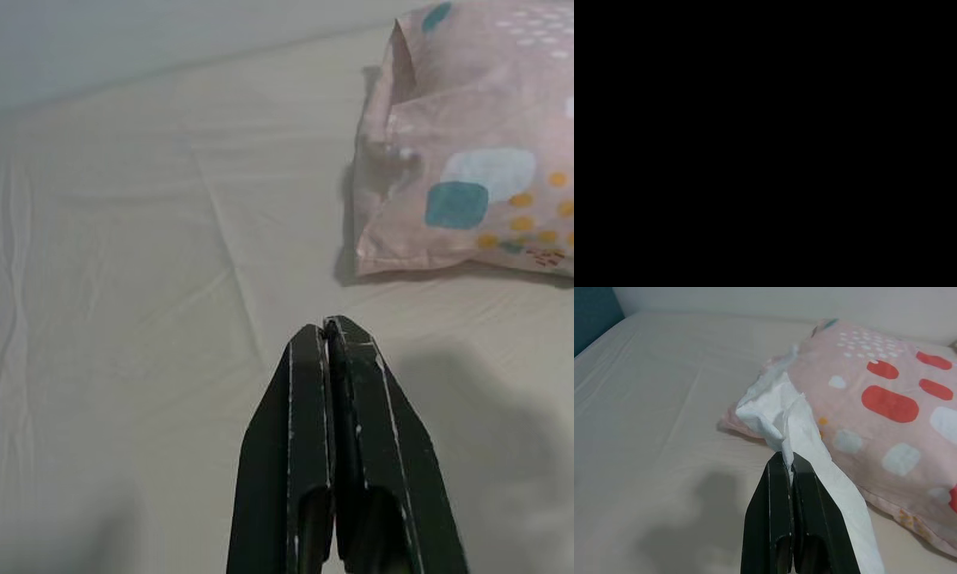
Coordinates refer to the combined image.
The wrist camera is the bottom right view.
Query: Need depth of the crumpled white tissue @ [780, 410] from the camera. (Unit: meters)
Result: 0.126 meters
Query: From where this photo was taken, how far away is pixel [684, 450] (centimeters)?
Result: 47.5 centimeters
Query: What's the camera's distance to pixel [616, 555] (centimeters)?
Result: 35.8 centimeters
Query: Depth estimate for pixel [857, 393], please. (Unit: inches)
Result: 14.4 inches
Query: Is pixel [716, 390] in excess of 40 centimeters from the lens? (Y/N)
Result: Y
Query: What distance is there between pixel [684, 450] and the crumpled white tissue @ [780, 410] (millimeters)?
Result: 392 millimeters
